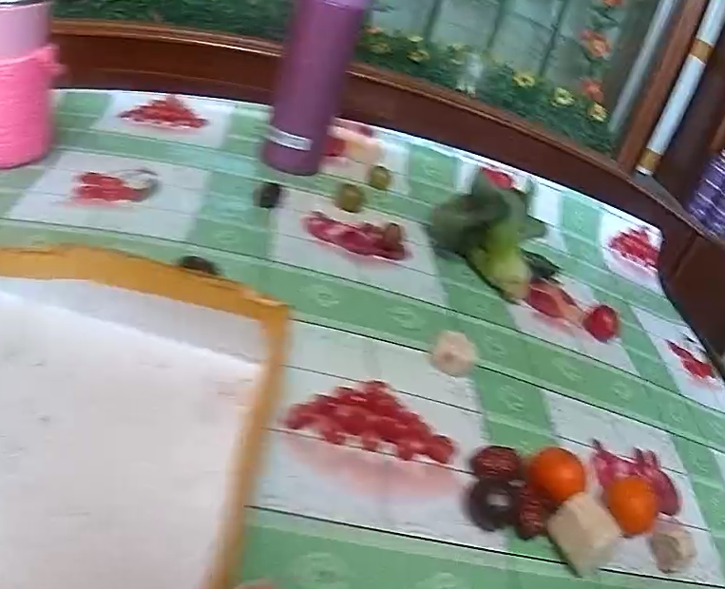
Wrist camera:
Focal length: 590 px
Locate a lone pale chunk with one point. It may not be in the frame, in which case answer absent. Answer: (453, 355)
Give the pixel coordinates of the yellow-rimmed white tray. It may not be in the frame, in which case answer absent. Answer: (268, 377)
From where this photo was taken, how far away is the spot at (446, 420)? Reply in plain English. Answer: The depth is 32.7 cm.
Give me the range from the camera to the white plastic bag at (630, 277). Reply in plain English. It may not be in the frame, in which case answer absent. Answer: absent
Can you see the purple bottle? Write 1 for yes and 0 for no. Answer: 1
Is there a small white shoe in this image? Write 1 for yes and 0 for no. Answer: 0
Is a pink knitted jar in the frame? Write 1 for yes and 0 for no. Answer: 1
